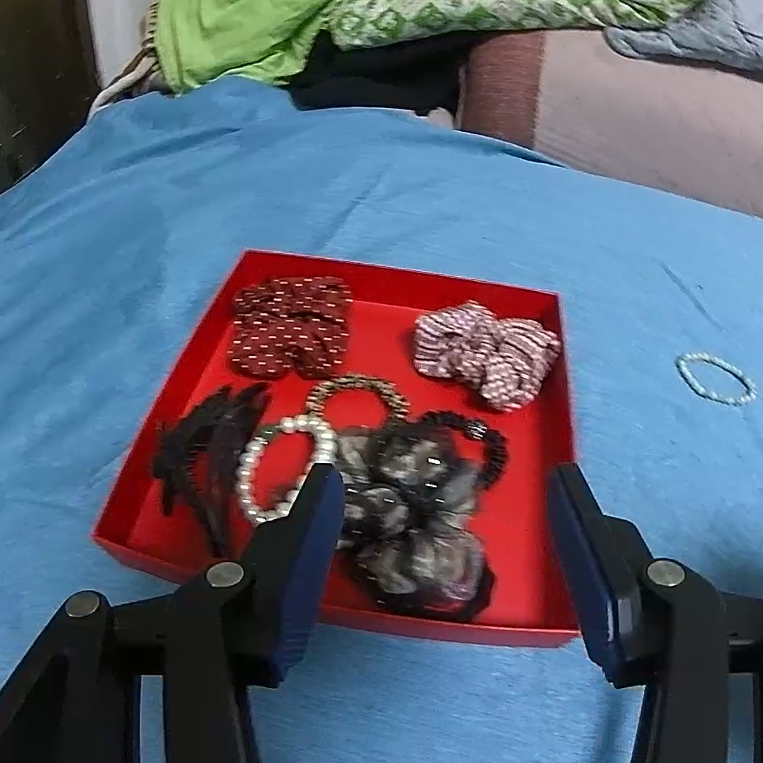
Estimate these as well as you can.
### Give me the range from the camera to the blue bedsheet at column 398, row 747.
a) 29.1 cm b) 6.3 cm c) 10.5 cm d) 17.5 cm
d

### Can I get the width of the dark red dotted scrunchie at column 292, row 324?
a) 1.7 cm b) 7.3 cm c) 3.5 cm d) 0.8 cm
b

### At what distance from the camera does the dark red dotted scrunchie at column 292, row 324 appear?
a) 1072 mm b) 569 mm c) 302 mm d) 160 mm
c

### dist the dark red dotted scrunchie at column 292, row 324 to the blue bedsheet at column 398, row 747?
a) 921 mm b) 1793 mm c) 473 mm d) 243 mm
d

